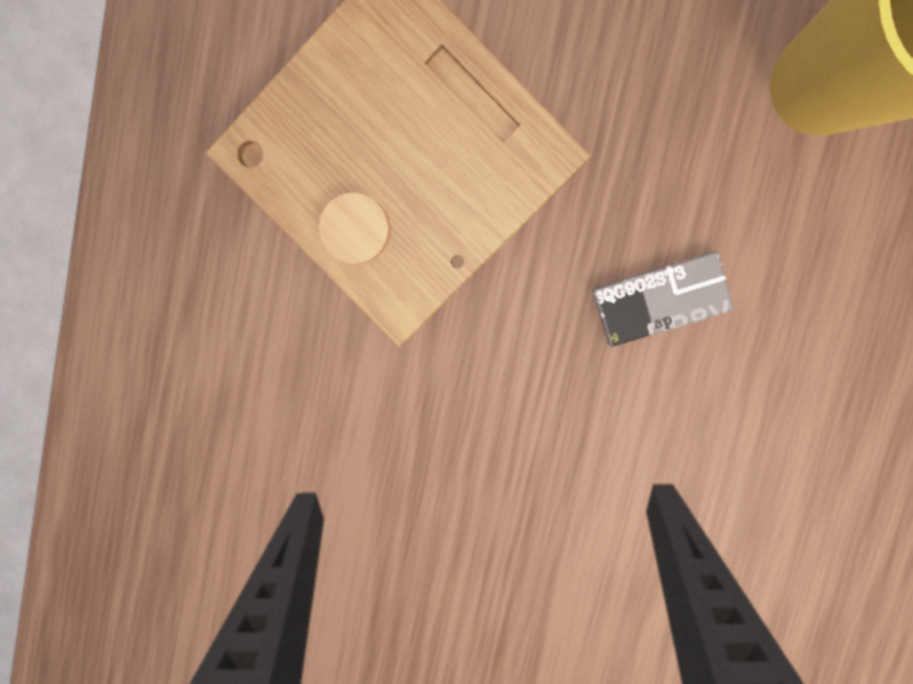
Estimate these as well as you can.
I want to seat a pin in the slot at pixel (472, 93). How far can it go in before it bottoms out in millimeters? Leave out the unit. 5
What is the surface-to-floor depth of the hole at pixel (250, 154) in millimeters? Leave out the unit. 7
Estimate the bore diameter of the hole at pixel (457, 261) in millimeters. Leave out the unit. 6
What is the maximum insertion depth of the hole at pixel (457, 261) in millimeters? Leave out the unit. 8
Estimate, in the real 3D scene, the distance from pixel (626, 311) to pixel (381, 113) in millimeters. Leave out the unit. 144
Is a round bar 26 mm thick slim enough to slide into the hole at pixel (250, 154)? no
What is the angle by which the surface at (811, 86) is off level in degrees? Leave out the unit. 84
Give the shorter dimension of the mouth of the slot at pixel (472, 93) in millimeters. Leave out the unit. 11
